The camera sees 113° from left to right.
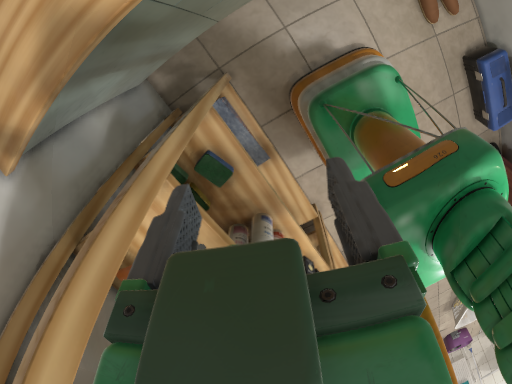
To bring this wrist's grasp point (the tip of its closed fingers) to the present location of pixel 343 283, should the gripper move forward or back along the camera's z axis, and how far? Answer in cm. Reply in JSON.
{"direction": "back", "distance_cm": 9.2}

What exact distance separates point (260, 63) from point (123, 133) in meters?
0.627

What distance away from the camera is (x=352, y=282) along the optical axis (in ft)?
0.215

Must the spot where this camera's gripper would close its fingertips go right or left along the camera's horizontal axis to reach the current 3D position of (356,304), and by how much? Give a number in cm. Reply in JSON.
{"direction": "right", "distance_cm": 2.4}

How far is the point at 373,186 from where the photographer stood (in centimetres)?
42.7

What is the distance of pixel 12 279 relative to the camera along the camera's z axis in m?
0.294

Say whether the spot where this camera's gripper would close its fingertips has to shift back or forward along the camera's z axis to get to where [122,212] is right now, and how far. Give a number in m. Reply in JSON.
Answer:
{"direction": "forward", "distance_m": 0.080}

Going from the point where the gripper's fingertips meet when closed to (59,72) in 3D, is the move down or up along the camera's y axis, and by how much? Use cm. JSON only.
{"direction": "up", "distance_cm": 16.0}

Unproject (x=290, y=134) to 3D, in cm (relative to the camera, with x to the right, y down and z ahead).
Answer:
(16.2, -27.0, 119.4)

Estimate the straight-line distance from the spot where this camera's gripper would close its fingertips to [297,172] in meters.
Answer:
1.171

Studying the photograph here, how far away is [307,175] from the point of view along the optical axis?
1315mm

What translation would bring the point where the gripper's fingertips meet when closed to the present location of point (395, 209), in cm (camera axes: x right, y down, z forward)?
(21.5, 2.8, 20.8)

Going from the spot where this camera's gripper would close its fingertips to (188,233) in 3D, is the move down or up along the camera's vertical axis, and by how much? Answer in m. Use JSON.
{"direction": "down", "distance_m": 0.024}

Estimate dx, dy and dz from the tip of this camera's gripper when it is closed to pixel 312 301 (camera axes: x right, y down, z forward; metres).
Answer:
(0.013, 0.030, -0.095)

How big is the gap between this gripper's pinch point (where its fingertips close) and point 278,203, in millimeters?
644

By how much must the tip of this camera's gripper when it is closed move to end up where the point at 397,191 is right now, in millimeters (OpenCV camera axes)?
(229, 0, 224)

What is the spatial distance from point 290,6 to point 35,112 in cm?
98.9

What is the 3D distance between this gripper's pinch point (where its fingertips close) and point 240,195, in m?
0.627

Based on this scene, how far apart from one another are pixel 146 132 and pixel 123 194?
0.713 meters

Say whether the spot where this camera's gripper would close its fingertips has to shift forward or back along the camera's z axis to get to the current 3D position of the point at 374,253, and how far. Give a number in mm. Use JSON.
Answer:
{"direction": "back", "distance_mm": 74}
